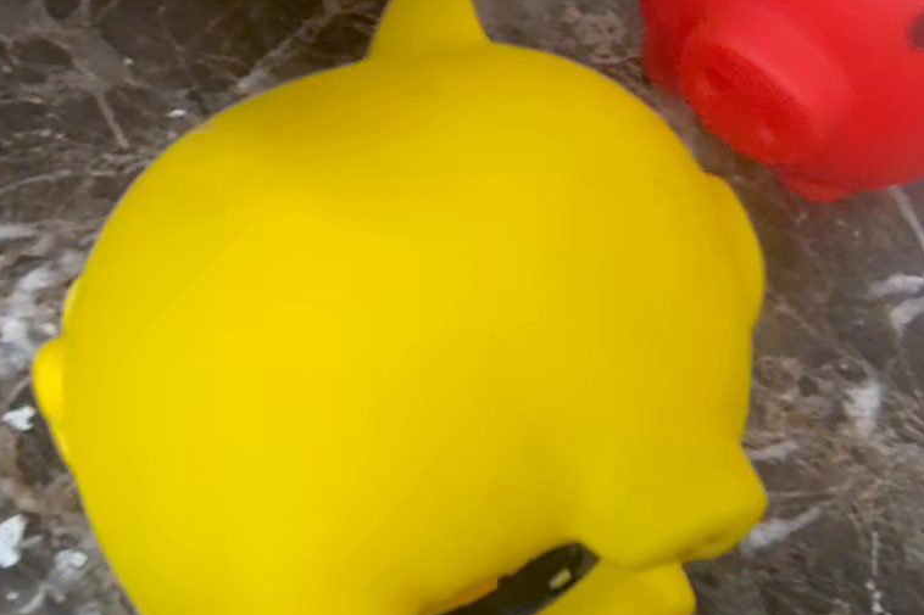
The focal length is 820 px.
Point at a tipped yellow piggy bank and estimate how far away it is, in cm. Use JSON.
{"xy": [401, 334], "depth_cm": 10.0}
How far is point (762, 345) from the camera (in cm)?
21.6
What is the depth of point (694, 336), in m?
0.117
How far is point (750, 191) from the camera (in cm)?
23.4
